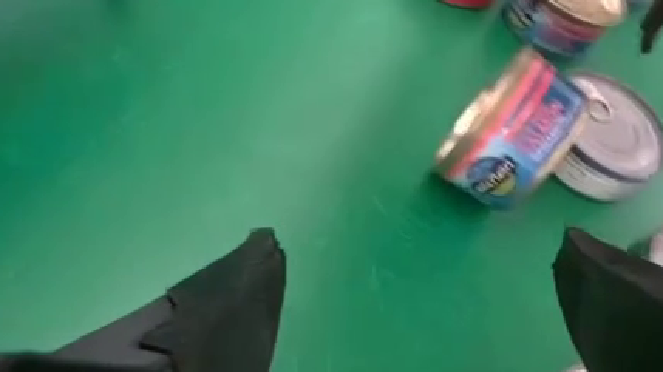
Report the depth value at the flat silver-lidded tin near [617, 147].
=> About 297 millimetres.
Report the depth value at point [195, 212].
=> About 256 millimetres.
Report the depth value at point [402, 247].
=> About 270 millimetres.
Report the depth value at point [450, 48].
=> About 363 millimetres.
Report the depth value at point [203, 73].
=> About 303 millimetres.
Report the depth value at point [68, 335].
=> About 217 millimetres.
